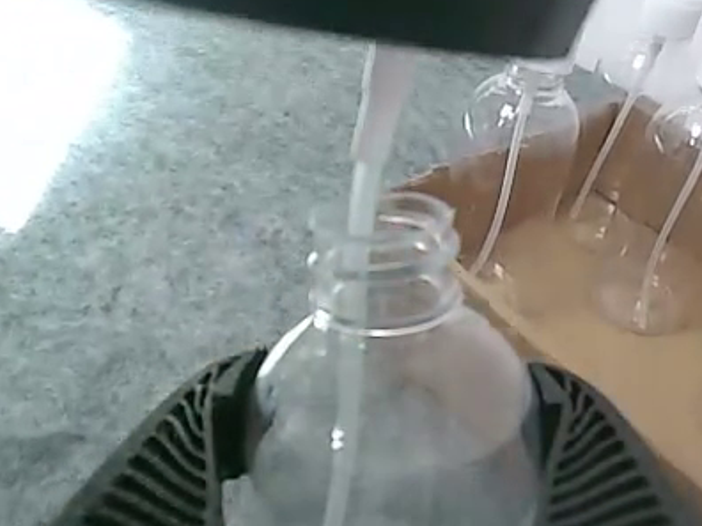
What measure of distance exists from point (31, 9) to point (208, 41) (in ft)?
0.35

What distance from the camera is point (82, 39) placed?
0.47m

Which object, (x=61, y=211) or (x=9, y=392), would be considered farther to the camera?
(x=61, y=211)

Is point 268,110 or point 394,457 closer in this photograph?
point 394,457

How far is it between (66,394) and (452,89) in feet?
0.94

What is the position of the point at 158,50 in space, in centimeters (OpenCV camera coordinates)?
(-11.2, -12.4, 47.1)

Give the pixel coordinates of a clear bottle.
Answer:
(387, 443)

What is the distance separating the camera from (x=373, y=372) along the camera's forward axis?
11.1 cm

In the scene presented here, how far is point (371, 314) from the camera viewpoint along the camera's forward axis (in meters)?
0.11

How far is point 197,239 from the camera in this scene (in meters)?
0.36

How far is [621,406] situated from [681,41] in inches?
5.81

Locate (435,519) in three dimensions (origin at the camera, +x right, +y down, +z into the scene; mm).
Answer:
(12, 35, 111)

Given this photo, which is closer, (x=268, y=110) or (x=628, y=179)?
(x=628, y=179)

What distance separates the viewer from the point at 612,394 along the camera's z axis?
31.3 cm

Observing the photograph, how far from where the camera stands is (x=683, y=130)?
286 mm

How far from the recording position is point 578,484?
0.10m

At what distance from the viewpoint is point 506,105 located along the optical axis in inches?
10.97

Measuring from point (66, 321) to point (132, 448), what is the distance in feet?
0.75
